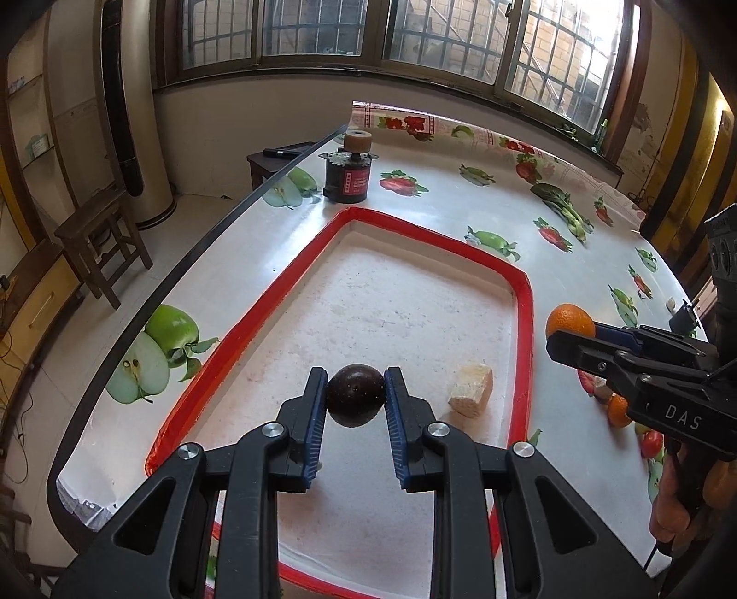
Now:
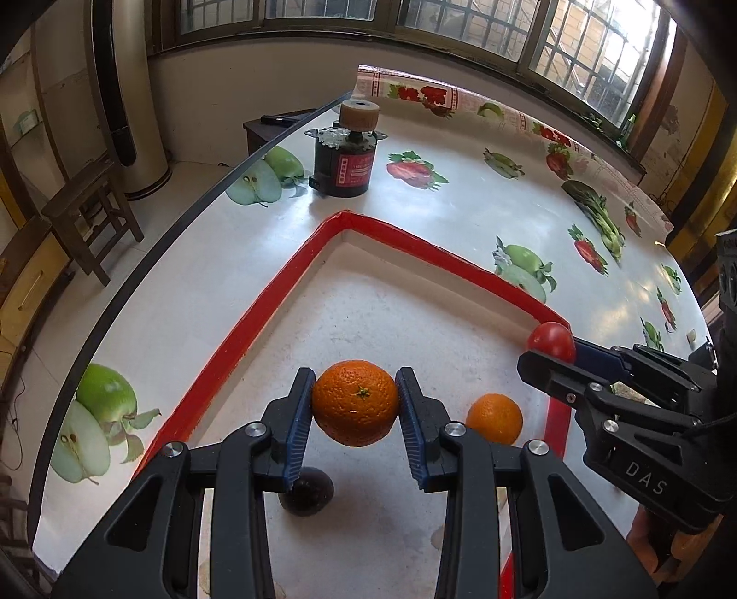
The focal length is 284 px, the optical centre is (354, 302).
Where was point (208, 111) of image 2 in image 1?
[211, 145]
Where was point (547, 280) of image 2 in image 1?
[511, 254]
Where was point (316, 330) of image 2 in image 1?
[337, 281]
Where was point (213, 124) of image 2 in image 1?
[216, 158]
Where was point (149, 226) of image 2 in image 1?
[157, 254]
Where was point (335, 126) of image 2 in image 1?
[340, 150]
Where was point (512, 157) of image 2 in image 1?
[485, 169]
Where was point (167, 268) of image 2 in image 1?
[224, 244]
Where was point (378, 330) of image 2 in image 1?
[380, 281]
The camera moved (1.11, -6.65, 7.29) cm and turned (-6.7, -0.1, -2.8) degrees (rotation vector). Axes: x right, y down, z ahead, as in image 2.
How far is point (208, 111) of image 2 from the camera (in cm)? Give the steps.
Same point in image 1: (211, 145)
Lens distortion: too large to triangulate
Depth: about 120.7 cm
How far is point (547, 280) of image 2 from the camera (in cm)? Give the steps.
Same point in image 1: (511, 254)
Lens distortion: too large to triangulate
Depth: about 23.9 cm
